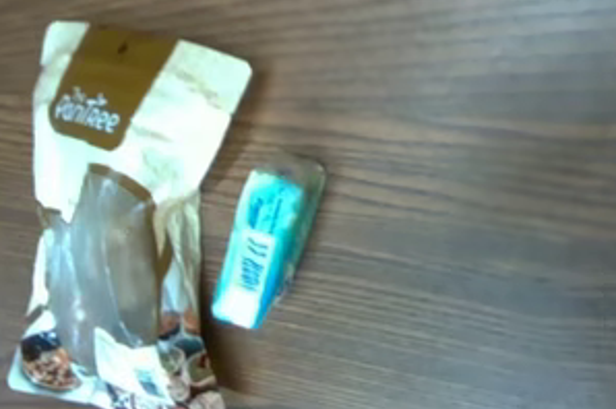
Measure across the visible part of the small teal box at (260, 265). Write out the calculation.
Actual size ≈ 8.2 cm
Edges: (243, 327), (291, 158)
Size in pixels = √((291 - 243)² + (327 - 158)²) = 176 px
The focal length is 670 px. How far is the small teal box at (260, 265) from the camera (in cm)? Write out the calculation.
Distance from the camera = focal length × actual size / size in pixels = 670 × 8.2 / 176 = 31.2 cm
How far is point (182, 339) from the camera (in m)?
0.349
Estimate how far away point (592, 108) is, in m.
0.298
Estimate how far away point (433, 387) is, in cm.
33.4
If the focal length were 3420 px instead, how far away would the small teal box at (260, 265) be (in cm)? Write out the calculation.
Distance from the camera = focal length × actual size / size in pixels = 3420 × 8.2 / 176 = 159.3 cm
